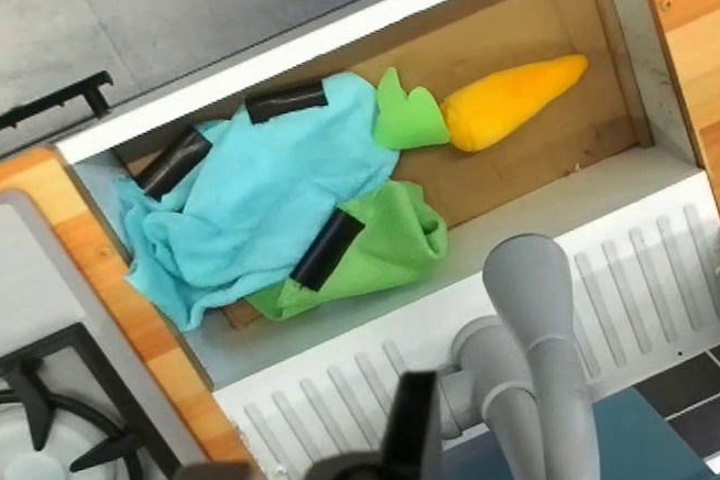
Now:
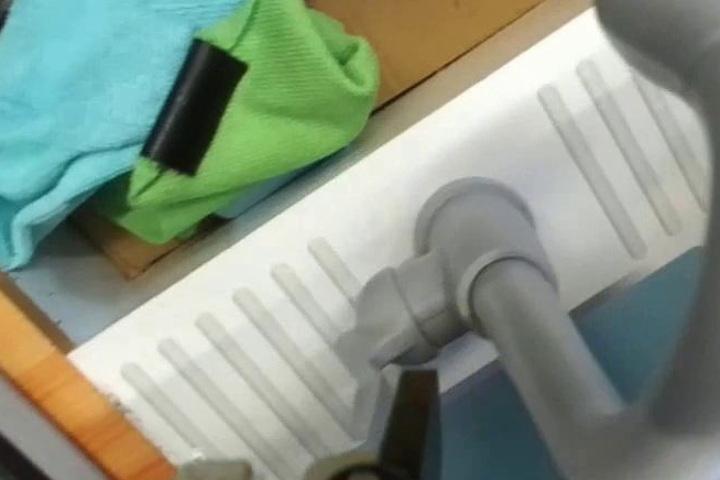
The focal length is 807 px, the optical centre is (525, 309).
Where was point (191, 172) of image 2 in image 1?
[316, 289]
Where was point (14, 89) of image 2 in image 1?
[205, 211]
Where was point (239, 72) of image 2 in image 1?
[359, 229]
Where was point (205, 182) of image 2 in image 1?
[324, 295]
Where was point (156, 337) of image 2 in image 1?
[272, 389]
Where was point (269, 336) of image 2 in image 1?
[345, 397]
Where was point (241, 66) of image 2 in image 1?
[361, 225]
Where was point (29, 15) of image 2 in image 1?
[220, 161]
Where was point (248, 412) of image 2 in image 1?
[320, 445]
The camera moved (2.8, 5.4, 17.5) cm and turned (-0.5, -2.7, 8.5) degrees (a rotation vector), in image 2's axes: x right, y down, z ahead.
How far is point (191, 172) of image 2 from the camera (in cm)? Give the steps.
In image 1: (316, 289)
Lens distortion: small
With the camera's turn undone = (316, 289) rotated by (0.5, 2.7, -8.5) degrees = (355, 310)
Parallax in x = 355 - 191 = 164 px
Pixels from centre = 355 - 525 = -170 px
Depth = (focal length · move right - pixels from centre · move ahead) / parallax = (807 · 2.8 - (-170) · 17.5) / 164 = (2259.6 - (-2975)) / 164 = 5234.6 / 164 = 31.9 cm
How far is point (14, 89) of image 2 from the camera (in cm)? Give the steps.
In image 1: (205, 211)
Lens distortion: small
With the camera's turn undone = (205, 211) rotated by (0.5, 2.7, -8.5) degrees = (237, 250)
Parallax in x = 237 - 14 = 223 px
Pixels from centre = 237 - 525 = -288 px
Depth = (focal length · move right - pixels from centre · move ahead) / parallax = (807 · 2.8 - (-288) · 17.5) / 223 = (2259.6 - (-5040)) / 223 = 7299.6 / 223 = 32.7 cm
